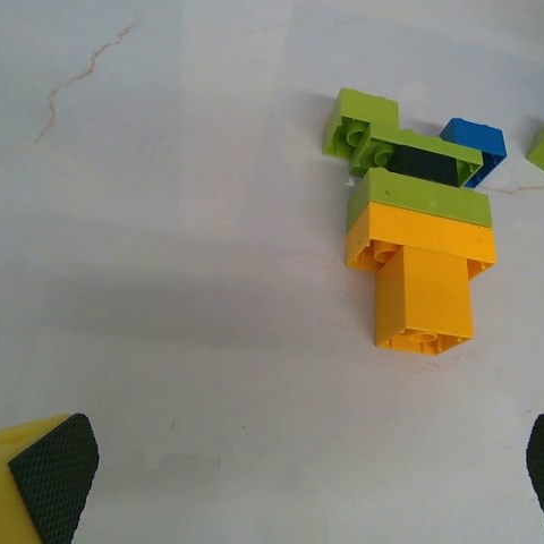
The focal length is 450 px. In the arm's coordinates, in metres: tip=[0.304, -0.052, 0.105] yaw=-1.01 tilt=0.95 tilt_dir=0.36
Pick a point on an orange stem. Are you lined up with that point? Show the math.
Orange stem: at (423, 285)
Going straight down, the gripper lands at: (248, 465)
Gap right in the image: about 0.066 m
Gap up in the image: about 0.069 m
Image right, in the arm's axes = (cos(yaw), sin(yaw)) = (cos(-1.01), sin(-1.01)) = (0.532, -0.847)
Image up, in the arm's axes = (-sin(yaw), cos(yaw)) = (0.847, 0.532)
Move = gap right * image right + gap up * image up = 0.066 * (0.532, -0.847) + 0.069 * (0.847, 0.532) = (0.094, -0.019) m
Target = tip + move = (0.304, -0.052) + (0.094, -0.019) = (0.398, -0.071) m
Length of the move = sqrt(0.094^2 + (-0.019)^2) = 0.096 m
Lined up (within 0.02 m)? 0.096 >= 0.02, so no
